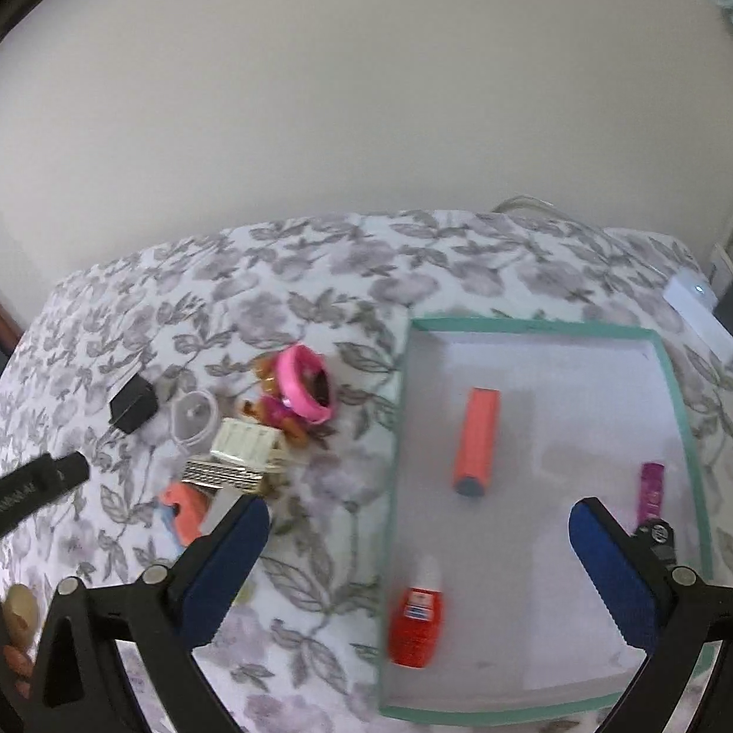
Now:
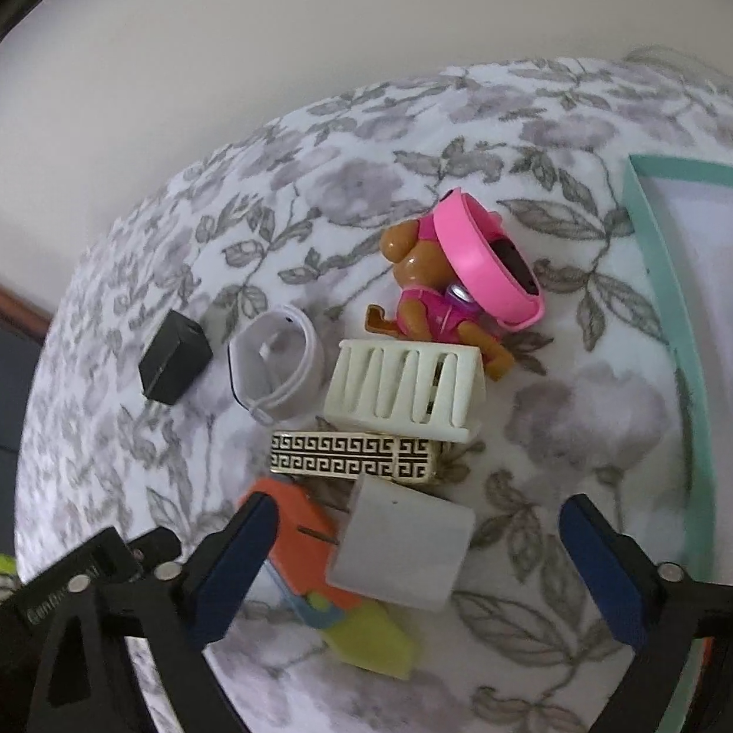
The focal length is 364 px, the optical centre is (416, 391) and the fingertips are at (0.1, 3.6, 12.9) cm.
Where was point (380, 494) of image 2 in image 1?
[227, 497]
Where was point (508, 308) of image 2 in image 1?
[306, 413]
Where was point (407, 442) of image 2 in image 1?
[249, 472]
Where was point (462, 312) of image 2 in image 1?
[287, 411]
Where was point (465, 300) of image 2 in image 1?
[288, 406]
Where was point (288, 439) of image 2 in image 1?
[194, 464]
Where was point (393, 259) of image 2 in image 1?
[260, 377]
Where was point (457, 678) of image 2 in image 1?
[263, 612]
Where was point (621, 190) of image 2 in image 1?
[406, 342]
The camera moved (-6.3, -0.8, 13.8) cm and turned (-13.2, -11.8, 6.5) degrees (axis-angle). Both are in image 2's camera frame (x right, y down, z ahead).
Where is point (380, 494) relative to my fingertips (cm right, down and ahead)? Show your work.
In image 1: (227, 497)
Lens distortion: too large to triangulate
Depth by eye ≈ 11.3 cm
Right of the camera = (x - centre x) × depth / focal length = (380 - 416) × 11.3 / 364 = -1.1 cm
Down from the camera = (y - centre y) × depth / focal length = (494 - 391) × 11.3 / 364 = 3.2 cm
From the fingertips = (right, down, depth) - fingertips = (-1.1, 3.2, 11.3) - (0.1, 3.6, 12.9) = (-1.2, -0.4, -1.6) cm
Would closing now pinch that exact spot? yes
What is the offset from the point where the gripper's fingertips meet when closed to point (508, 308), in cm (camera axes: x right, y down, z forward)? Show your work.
In image 1: (306, 413)
Lens distortion: too large to triangulate
Depth by eye ≈ 13.2 cm
Right of the camera ≈ 3.5 cm
Down from the camera ≈ -3.2 cm
From the fingertips = (right, down, depth) - fingertips = (3.5, -3.2, 13.2) - (0.1, 3.6, 12.9) = (3.4, -6.8, 0.3) cm
Would closing now pinch that exact spot? no
